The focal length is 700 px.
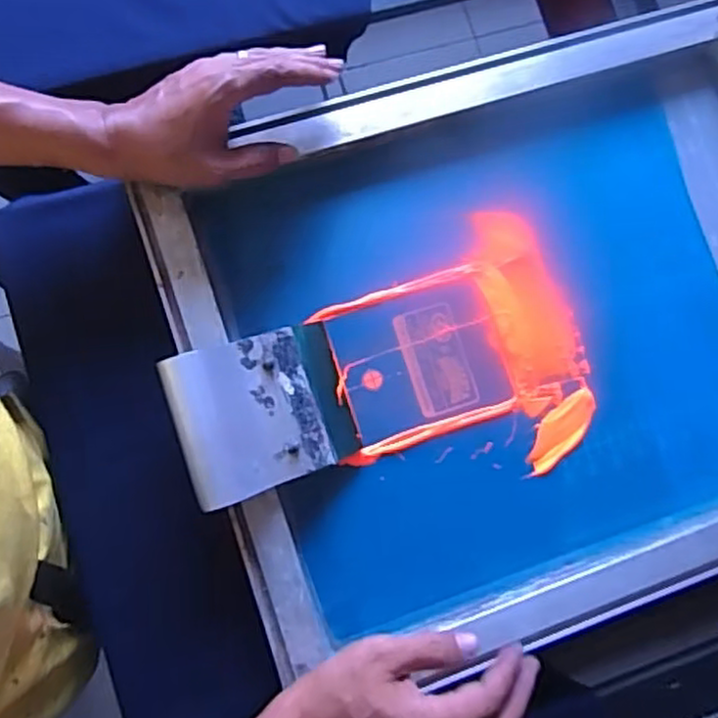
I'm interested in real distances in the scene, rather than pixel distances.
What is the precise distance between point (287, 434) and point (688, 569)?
30.3cm

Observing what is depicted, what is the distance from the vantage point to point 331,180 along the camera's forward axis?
53.1cm

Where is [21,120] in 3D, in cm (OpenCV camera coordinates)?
(-20.3, -14.4, 40.8)

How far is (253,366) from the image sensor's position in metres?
0.482

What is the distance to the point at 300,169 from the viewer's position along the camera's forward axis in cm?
52.7

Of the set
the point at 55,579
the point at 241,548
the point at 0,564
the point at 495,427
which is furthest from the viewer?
the point at 495,427

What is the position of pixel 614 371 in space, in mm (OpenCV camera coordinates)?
(197, 7, 553)

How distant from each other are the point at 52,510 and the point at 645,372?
1.445 ft

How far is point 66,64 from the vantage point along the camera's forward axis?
0.520 metres

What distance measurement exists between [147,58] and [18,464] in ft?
1.040

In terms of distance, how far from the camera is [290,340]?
49.8cm

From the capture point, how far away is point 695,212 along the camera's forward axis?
0.576m

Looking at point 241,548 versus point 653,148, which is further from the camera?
point 653,148

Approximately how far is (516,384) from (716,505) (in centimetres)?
17.4

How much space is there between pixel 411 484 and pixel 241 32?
36.9cm

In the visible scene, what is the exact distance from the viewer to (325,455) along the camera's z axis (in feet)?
1.625

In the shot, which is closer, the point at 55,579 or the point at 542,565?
the point at 55,579

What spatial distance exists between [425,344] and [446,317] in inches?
1.06

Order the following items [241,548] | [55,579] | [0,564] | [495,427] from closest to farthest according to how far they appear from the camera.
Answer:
[0,564] → [55,579] → [241,548] → [495,427]

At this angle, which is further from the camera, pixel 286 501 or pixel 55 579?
pixel 286 501

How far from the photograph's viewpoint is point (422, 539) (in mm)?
526

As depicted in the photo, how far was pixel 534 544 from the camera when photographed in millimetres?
538

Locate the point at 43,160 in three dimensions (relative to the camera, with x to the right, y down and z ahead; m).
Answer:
(-0.200, -0.126, 0.432)
